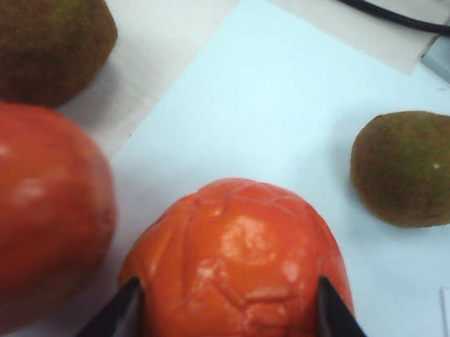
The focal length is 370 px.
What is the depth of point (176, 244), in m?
0.10
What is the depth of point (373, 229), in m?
0.20
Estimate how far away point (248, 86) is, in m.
0.22
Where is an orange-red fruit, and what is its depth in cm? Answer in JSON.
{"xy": [233, 259], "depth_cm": 9.1}
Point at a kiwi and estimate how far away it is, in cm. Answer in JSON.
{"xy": [425, 170], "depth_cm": 16.3}
